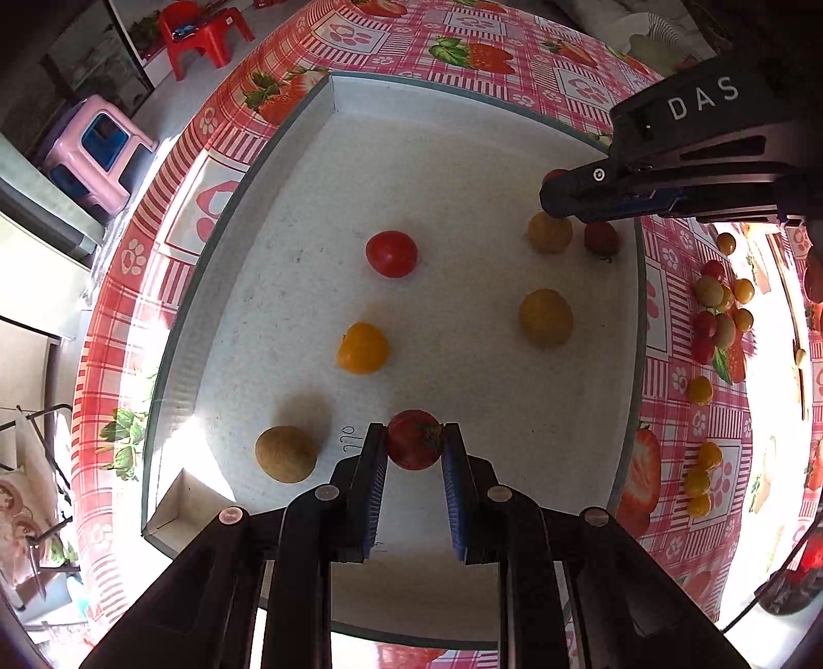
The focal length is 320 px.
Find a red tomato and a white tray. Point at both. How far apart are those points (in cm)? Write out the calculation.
Red tomato: pixel (414, 439), depth ≈ 11.3 cm
White tray: pixel (463, 155), depth ≈ 17.0 cm
Gap in the image plane ≈ 15.8 cm
Depth gap = 17.0 - 11.3 = 5.7 cm
Straight-line distance = √(gap in the image plane² + depth gap²) = √(15.8² + 5.7²) = 16.8 cm
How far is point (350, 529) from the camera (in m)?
0.067
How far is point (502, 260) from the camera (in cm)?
15.7
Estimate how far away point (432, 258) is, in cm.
15.4
